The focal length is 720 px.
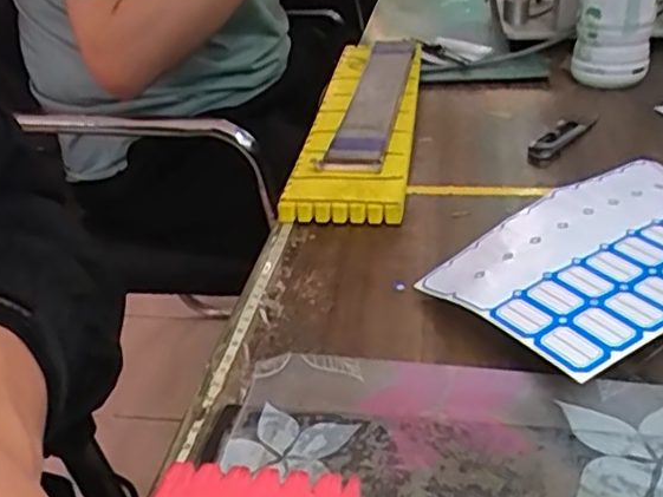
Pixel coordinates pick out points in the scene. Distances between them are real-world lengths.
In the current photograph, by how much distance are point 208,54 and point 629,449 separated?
2.405ft

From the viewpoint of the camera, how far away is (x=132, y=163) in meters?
0.859

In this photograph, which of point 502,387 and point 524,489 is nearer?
point 524,489

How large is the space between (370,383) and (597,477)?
0.100 metres

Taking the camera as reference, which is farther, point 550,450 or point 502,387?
point 502,387

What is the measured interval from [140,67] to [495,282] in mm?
536

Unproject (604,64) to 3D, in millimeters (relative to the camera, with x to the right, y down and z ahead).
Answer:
(249, -168, 652)

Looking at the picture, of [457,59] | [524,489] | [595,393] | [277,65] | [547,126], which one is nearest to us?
[524,489]

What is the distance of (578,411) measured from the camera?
302 mm

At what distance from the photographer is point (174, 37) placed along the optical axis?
2.493 feet

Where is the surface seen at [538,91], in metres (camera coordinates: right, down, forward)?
(0.190, -0.144, 0.657)

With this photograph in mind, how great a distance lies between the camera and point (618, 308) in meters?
0.325

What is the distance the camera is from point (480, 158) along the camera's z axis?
556mm

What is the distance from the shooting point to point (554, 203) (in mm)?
412

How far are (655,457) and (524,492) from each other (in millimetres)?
56

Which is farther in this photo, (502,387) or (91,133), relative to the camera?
(91,133)

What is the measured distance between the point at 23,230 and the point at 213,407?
121 millimetres

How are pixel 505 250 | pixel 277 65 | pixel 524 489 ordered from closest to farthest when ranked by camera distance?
pixel 524 489 < pixel 505 250 < pixel 277 65

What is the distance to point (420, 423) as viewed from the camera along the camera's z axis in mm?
301

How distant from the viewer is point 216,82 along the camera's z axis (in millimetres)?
886

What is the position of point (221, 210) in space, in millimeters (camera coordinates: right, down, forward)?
(-128, -44, 832)

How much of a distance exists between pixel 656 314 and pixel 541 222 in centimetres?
9.1

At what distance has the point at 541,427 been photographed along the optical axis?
29.6cm
